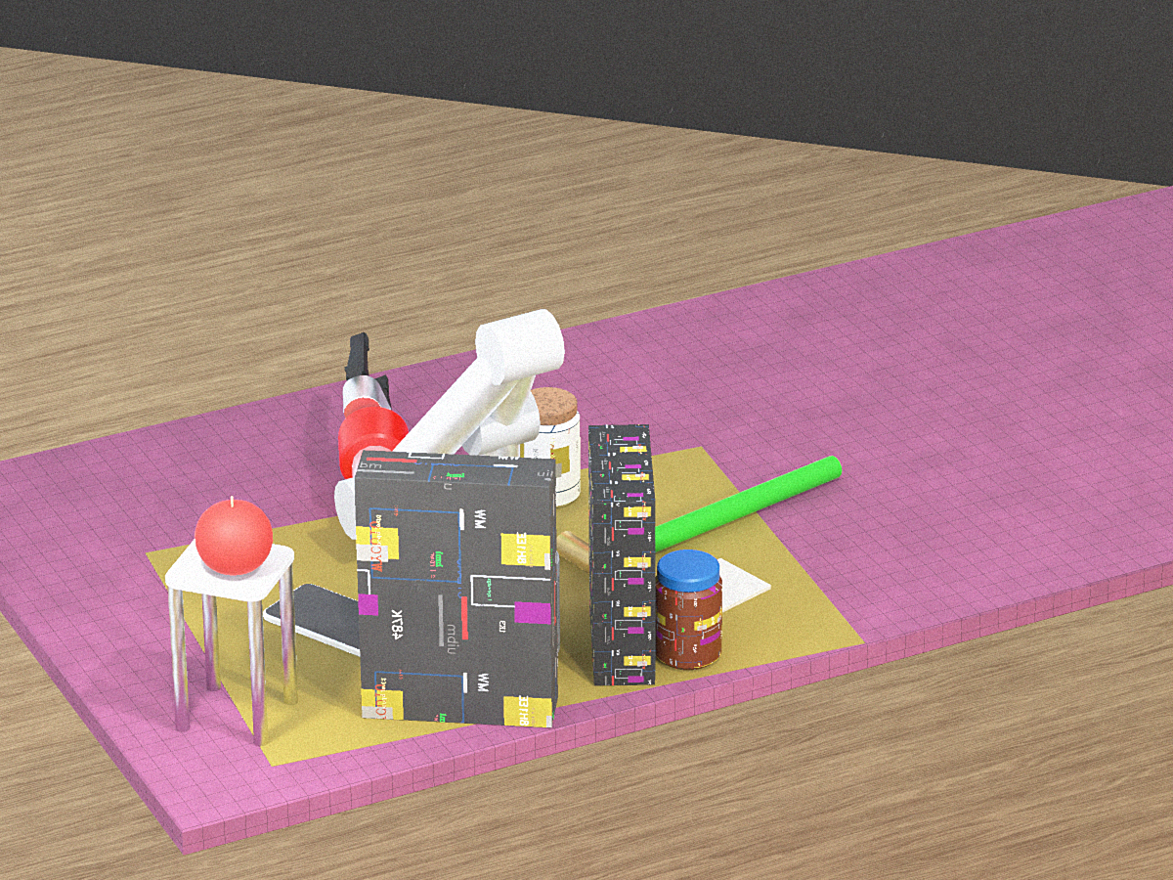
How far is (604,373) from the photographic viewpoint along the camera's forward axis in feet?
17.174

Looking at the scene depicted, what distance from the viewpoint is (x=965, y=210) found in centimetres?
757.6

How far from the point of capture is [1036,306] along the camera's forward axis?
5371 millimetres

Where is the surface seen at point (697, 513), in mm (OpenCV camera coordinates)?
(117, 78, 4905)

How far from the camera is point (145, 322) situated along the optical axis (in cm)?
724.8

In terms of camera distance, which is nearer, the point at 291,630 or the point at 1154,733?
the point at 291,630

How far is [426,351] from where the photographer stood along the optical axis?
7.159 m

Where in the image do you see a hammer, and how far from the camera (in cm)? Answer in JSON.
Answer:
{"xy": [718, 509], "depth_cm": 491.6}

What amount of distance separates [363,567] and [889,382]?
90.5cm

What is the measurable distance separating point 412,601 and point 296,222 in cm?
307.4

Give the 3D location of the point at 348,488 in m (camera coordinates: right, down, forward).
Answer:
(-0.246, 0.050, 4.819)

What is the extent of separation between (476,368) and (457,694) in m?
0.358

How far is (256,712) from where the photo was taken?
4543 mm

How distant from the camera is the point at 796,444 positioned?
5.088m

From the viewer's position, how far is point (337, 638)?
15.494ft

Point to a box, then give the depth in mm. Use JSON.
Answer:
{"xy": [622, 554], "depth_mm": 4582}

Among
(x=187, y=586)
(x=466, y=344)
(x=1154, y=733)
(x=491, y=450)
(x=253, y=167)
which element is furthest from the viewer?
(x=253, y=167)

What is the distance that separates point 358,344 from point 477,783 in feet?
3.956

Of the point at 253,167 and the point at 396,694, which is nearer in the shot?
the point at 396,694
